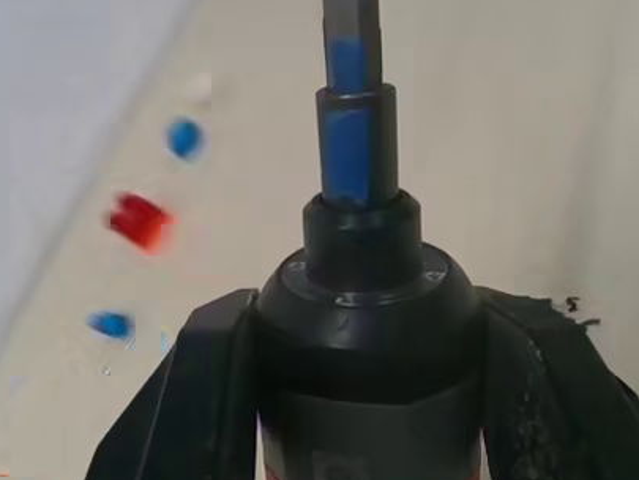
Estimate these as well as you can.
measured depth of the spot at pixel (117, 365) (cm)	44.3
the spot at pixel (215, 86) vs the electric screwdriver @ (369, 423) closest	electric screwdriver @ (369, 423)
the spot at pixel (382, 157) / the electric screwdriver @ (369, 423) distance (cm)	3.5
